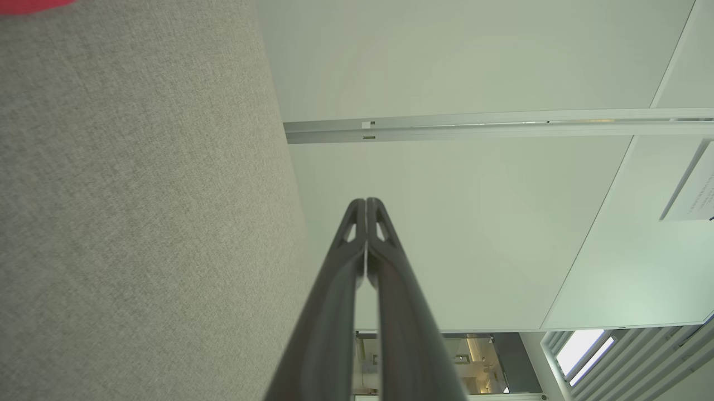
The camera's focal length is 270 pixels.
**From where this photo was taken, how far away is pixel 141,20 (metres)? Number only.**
0.16

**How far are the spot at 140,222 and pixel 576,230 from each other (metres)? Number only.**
1.17

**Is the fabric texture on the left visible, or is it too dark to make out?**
Visible, well lit

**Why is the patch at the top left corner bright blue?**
The patch at the top left corner is red, not blue.

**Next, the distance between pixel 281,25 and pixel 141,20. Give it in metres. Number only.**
0.54

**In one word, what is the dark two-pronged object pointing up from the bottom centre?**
Gripper

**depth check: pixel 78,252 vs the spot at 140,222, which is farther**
spot at 140,222

